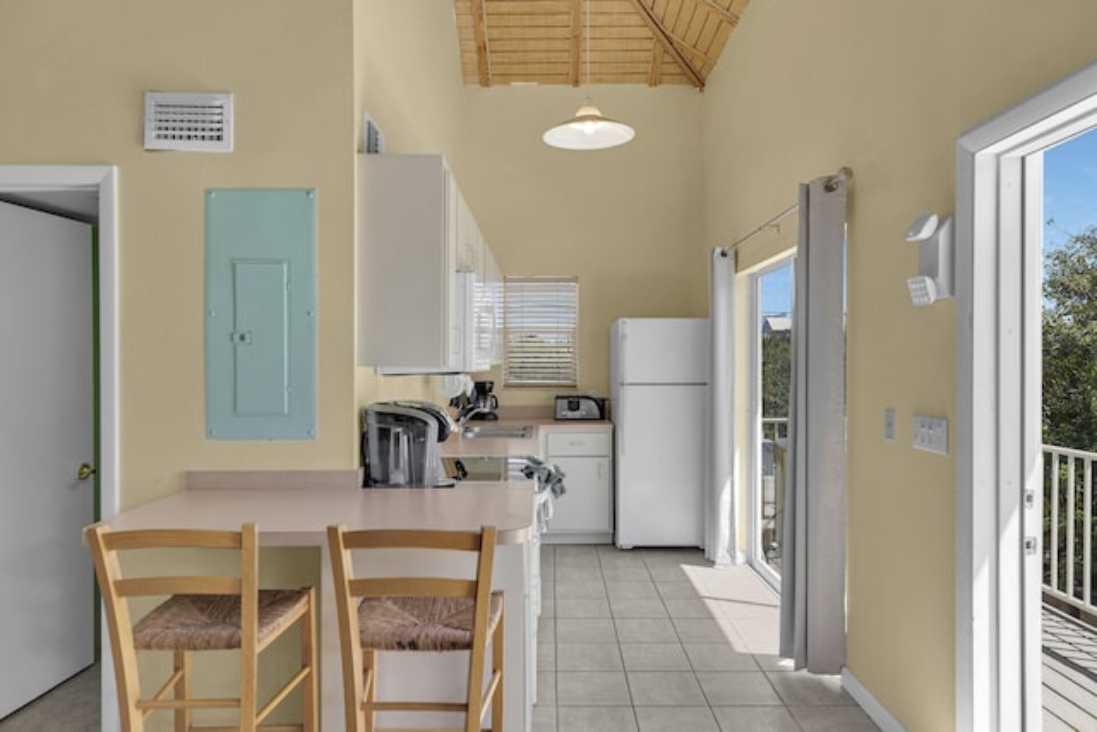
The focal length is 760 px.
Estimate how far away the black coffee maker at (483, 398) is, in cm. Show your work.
Edges: (483, 380), (483, 420)
Actual size ≈ 30.8 cm
Size in pixels = 420 - 380 = 40 px
Distance = focal length * actual size / size in pixels = 760 * 30.8 / 40 = 585.2 cm
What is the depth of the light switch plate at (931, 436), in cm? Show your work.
Edges: (929, 414), (929, 452)
Actual size ≈ 12.2 cm
Size in pixels = 452 - 414 = 38 px
Distance = focal length * actual size / size in pixels = 760 * 12.2 / 38 = 244.0 cm
